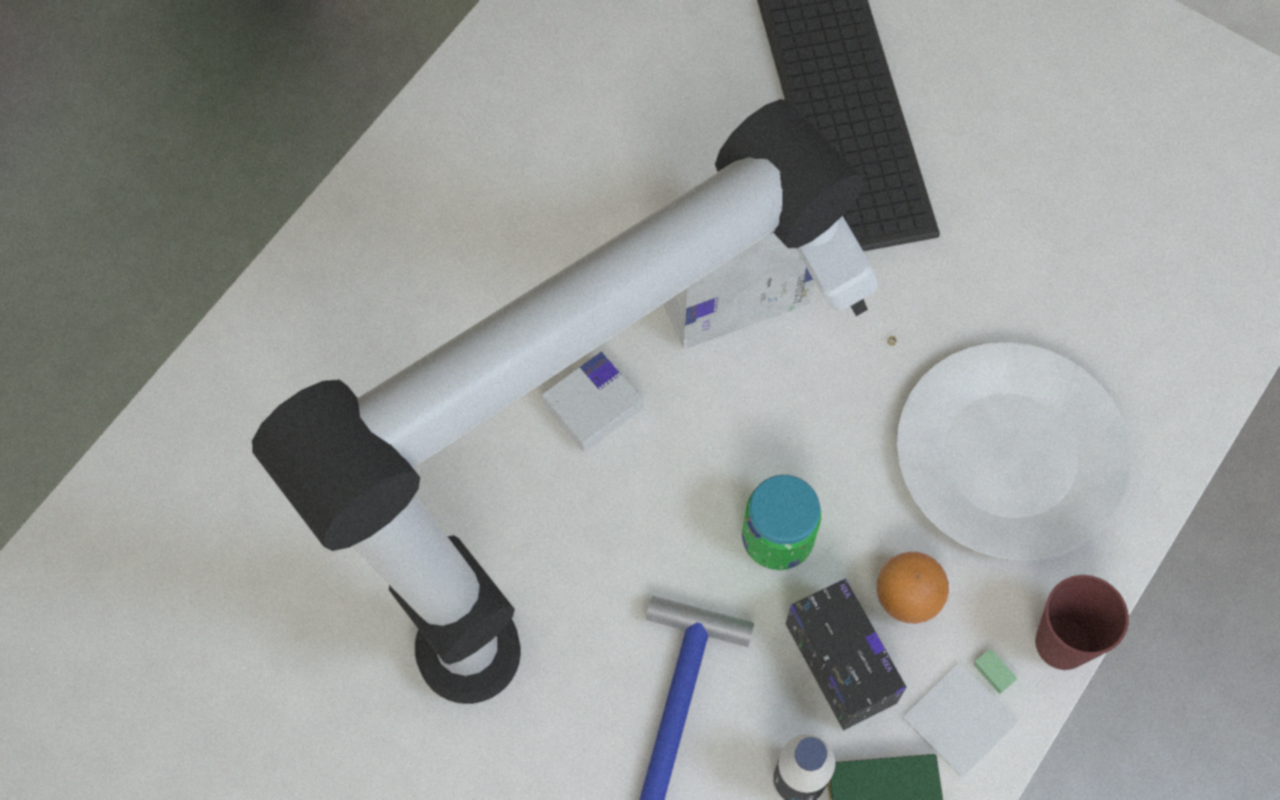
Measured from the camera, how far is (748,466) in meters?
1.930

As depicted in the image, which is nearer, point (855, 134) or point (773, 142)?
point (773, 142)

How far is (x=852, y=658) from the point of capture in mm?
1772

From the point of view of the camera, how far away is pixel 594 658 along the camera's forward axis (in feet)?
6.056

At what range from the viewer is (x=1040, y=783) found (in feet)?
8.297

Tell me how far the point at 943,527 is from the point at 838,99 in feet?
1.768

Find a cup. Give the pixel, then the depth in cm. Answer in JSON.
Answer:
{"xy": [1081, 622], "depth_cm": 185.2}

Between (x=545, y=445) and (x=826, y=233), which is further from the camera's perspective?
(x=545, y=445)

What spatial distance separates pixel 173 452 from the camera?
6.341 ft

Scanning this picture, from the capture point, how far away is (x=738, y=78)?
2122 millimetres

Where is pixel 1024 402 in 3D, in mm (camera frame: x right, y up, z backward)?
(423, -3, -1956)

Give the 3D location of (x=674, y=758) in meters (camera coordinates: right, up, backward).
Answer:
(0.035, -0.361, -1.787)

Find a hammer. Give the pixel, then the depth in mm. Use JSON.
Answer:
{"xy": [684, 679], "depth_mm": 1812}

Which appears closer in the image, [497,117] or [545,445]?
[545,445]

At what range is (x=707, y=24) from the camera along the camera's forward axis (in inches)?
84.69

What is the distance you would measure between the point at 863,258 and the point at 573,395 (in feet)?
1.615

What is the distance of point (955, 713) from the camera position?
5.974 ft

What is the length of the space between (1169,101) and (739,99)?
1.677 ft

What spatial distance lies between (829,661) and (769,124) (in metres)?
0.607
